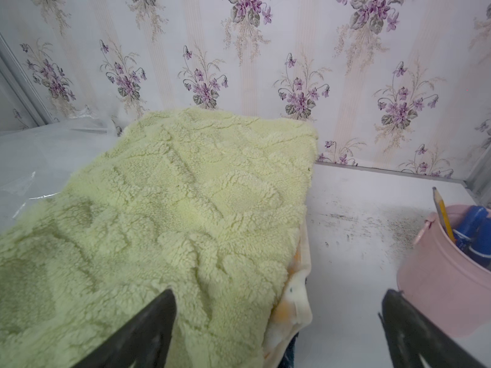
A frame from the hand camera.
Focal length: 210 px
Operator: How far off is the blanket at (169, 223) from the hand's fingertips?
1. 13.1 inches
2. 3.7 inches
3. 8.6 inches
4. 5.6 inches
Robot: 4.
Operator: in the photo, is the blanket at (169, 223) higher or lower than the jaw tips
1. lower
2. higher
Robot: 2.
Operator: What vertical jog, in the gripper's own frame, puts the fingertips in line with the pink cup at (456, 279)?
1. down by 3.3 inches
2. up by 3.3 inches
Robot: 1.
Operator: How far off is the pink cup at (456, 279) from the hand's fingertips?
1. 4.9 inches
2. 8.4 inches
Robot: 2.
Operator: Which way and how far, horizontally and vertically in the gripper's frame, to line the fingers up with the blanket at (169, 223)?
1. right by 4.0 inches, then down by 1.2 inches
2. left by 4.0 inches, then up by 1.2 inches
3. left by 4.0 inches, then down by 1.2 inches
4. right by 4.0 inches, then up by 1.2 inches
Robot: 3.
